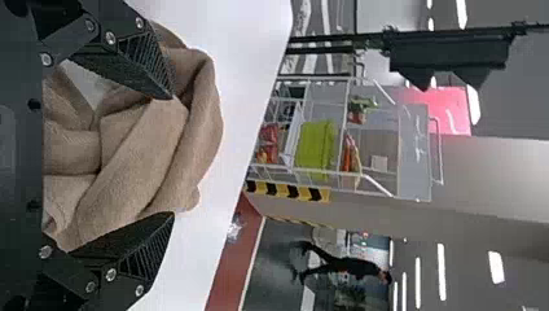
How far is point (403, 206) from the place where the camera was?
6.895 ft

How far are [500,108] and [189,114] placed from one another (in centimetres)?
473.6

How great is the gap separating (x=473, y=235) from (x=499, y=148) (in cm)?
71.1

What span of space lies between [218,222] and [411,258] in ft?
31.27

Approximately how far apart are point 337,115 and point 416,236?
1352mm

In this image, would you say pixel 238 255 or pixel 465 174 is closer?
pixel 465 174

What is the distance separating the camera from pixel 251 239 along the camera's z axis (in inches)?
117.42

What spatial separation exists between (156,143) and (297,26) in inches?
158.77

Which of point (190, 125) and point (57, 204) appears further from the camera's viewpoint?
point (190, 125)

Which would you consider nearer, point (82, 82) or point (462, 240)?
point (82, 82)

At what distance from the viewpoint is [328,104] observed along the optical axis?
88.75 inches

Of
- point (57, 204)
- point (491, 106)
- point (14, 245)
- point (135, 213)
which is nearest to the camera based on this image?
point (14, 245)

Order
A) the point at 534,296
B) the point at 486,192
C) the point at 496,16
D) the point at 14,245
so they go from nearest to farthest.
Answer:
the point at 14,245, the point at 486,192, the point at 534,296, the point at 496,16

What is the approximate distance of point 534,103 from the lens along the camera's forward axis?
10.144 feet

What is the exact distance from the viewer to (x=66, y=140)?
0.748ft

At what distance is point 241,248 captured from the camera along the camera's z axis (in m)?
2.73

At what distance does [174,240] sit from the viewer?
0.43 meters

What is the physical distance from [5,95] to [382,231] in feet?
9.35

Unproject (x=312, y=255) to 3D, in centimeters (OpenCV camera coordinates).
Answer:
(82.2, 246.1, 680.2)

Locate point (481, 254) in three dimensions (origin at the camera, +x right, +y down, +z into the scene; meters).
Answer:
(2.830, 1.403, 3.897)

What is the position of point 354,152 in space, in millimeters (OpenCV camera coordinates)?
(436, -12, 1628)

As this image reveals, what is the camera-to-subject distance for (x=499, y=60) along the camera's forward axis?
179.6 cm

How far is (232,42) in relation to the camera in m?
0.55
